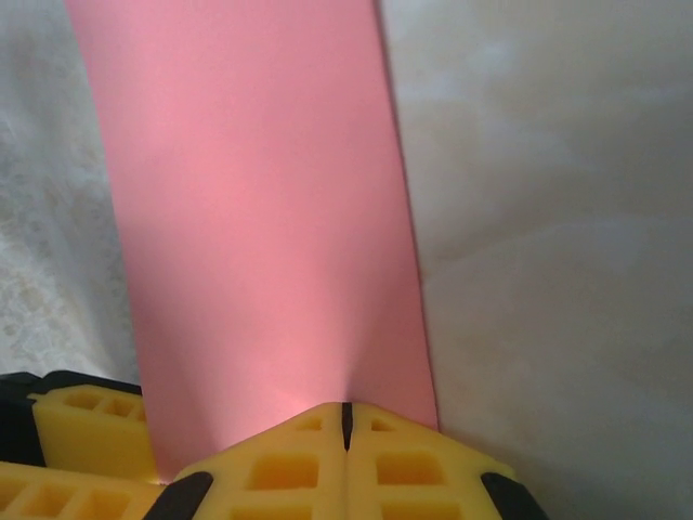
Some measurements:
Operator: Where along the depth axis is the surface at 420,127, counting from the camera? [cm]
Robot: Roughly 6.3 cm.
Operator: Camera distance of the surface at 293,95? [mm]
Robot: The depth is 76 mm.
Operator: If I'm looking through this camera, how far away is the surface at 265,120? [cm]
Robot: I'd estimate 8.2 cm.
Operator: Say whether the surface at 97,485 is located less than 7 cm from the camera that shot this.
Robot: No.
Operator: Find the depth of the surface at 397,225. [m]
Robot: Roughly 0.071 m from the viewpoint.
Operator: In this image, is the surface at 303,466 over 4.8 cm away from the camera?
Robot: Yes.
